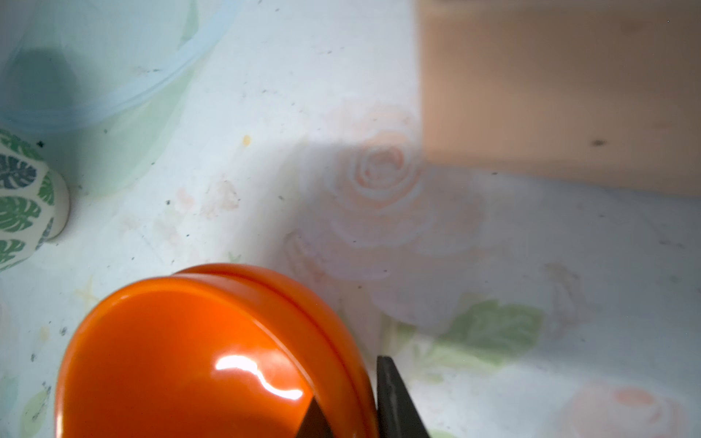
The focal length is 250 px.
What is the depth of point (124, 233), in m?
0.185
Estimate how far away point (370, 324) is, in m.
0.135
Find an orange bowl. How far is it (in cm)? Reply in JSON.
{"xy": [208, 352], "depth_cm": 10.2}
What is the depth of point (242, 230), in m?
0.157
